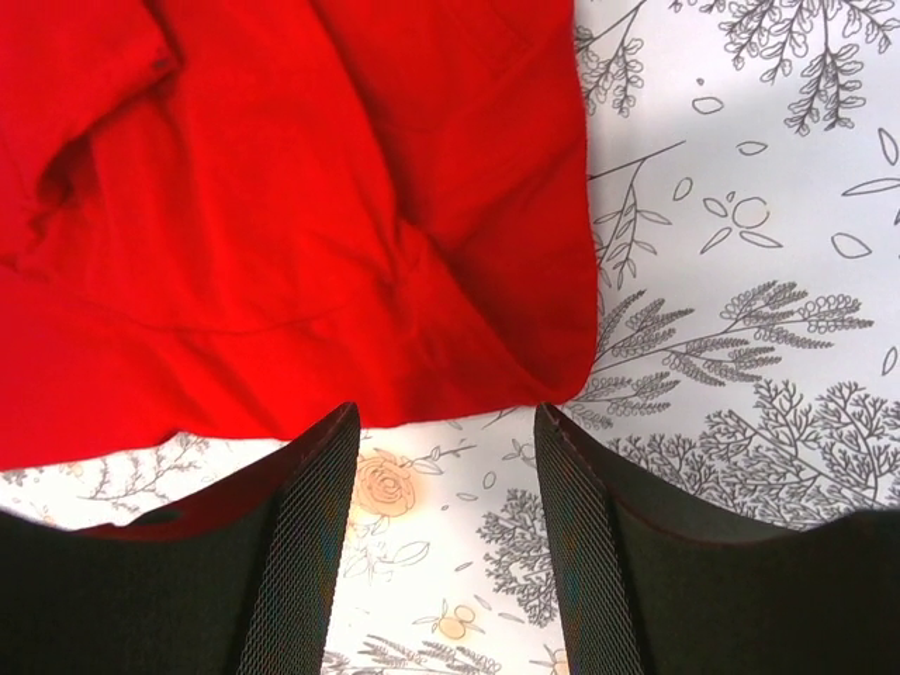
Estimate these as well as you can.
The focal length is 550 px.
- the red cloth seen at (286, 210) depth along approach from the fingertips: 7 cm
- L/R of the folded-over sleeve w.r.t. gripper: Left
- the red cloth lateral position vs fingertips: 5 cm to the left
